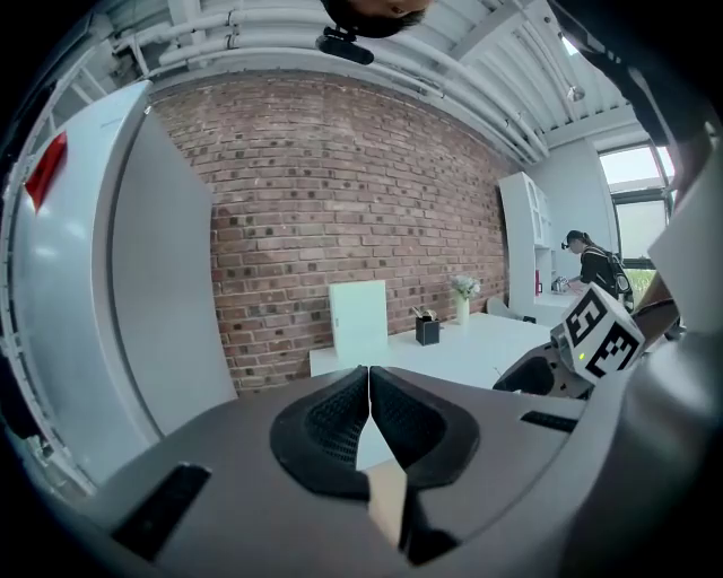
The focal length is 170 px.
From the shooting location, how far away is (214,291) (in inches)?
26.37

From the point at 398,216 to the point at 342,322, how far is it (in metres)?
0.705

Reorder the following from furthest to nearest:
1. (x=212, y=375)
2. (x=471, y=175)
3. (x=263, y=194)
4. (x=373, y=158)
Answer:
(x=471, y=175) → (x=373, y=158) → (x=263, y=194) → (x=212, y=375)

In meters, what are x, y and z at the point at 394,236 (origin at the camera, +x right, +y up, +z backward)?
(0.193, 0.315, -0.976)

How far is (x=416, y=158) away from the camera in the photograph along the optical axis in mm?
1000

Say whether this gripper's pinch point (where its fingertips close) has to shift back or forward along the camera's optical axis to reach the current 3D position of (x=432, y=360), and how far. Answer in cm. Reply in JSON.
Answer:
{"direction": "forward", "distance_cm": 56.4}

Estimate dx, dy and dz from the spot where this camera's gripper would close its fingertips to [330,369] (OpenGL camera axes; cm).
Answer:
(-14.1, -28.4, -55.9)

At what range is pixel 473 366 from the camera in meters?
0.583

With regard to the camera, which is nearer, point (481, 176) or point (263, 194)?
point (263, 194)

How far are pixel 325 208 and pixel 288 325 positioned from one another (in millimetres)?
636

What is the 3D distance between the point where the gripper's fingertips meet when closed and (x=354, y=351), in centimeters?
71.2

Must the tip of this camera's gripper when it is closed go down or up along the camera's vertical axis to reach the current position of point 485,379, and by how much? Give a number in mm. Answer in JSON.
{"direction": "down", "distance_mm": 272}

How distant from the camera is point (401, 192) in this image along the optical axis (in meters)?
0.973

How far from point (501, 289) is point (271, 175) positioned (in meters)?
2.091

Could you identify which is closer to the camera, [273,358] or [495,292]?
[273,358]

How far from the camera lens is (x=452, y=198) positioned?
1129 millimetres

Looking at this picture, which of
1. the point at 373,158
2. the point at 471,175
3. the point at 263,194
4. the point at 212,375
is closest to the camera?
the point at 212,375

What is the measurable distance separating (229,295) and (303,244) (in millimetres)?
441

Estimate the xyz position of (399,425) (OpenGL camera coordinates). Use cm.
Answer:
(1.9, -7.1, -7.4)

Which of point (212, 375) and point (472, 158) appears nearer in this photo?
point (212, 375)

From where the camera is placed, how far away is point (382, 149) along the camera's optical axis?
0.912 metres

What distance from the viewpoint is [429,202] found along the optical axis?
3.455 feet

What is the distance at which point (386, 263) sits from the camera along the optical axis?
0.971m

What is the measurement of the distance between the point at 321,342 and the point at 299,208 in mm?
709

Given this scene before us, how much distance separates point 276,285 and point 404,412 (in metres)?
0.836

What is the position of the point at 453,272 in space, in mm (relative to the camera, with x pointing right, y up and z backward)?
(675, 125, -1168)

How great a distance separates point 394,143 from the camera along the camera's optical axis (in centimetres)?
93.9
